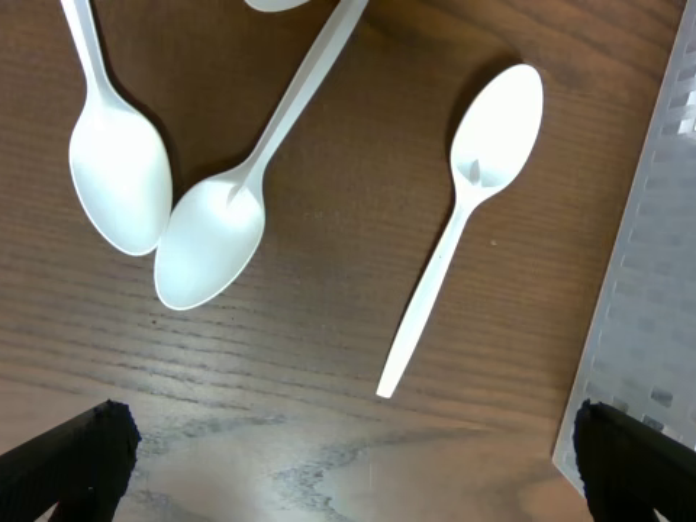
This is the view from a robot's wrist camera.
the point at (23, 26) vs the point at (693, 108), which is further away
The point at (693, 108) is the more distant one.
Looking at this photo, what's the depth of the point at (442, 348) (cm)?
Approximately 24.0 cm.
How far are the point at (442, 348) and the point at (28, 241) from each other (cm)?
I'd say 19.4 cm.
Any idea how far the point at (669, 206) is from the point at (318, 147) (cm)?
The distance is about 16.7 cm.
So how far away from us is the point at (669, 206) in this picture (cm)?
The camera is 21.9 cm from the point at (669, 206).
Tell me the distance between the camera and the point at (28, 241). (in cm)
Roughly 19.5 cm from the viewpoint.
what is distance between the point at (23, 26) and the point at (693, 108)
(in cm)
Somewhere around 29.2 cm.
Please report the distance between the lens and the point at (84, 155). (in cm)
Somewhere near 18.5 cm.
